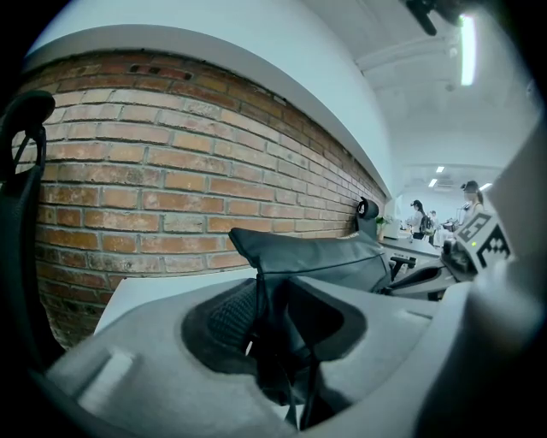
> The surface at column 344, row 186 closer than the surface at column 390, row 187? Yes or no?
Yes
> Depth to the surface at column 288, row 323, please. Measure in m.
0.089
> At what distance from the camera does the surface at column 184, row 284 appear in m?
0.300
